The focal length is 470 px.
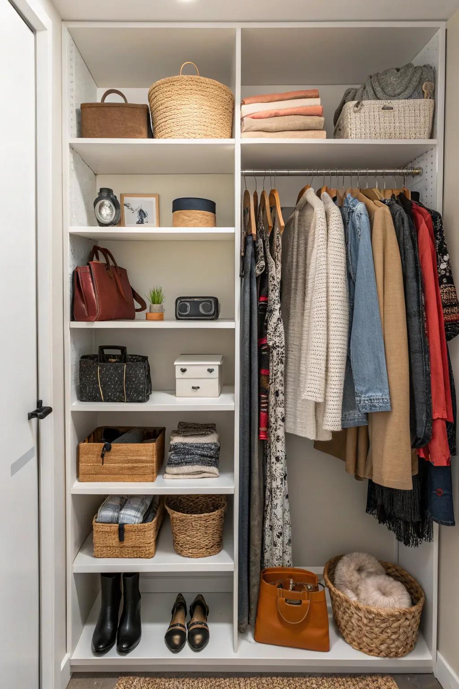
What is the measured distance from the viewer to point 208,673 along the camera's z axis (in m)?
1.87

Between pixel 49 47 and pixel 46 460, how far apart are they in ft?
4.61

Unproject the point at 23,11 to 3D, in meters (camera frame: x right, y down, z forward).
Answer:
(-0.65, -1.04, 1.49)

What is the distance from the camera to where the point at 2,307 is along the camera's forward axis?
135 centimetres

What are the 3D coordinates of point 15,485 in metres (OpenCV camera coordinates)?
(-0.65, 0.42, 1.43)

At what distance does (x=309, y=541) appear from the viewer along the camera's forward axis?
2346 mm

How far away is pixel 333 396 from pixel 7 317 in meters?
1.11

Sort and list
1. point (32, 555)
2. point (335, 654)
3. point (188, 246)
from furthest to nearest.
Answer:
point (188, 246), point (335, 654), point (32, 555)

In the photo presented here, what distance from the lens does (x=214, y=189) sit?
223 centimetres

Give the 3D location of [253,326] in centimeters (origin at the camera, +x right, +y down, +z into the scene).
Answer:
(10, -7, 188)

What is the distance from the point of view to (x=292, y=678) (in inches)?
72.9

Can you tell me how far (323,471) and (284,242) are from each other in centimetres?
112

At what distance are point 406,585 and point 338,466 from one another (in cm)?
57

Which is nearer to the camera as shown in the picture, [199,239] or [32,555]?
[32,555]

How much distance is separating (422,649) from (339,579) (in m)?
0.39

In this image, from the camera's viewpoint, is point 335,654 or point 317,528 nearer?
point 335,654

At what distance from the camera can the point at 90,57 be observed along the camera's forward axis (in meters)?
1.98

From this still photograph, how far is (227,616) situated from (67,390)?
1.21 metres

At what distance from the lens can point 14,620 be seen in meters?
1.41

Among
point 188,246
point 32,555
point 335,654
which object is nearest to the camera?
point 32,555

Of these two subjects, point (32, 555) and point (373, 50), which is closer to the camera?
point (32, 555)

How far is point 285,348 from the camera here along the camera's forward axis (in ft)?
6.43

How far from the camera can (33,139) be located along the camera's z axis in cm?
158
